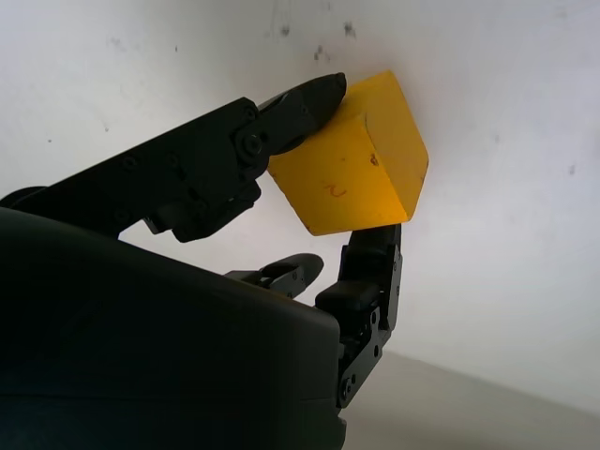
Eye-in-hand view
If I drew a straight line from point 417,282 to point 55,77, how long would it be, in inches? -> 13.7 in
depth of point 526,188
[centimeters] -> 22.4 cm
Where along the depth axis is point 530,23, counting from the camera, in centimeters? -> 14.4 cm
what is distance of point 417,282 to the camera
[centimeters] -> 38.0 cm
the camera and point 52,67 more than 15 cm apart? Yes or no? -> yes
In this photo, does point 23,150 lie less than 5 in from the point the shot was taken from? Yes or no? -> no
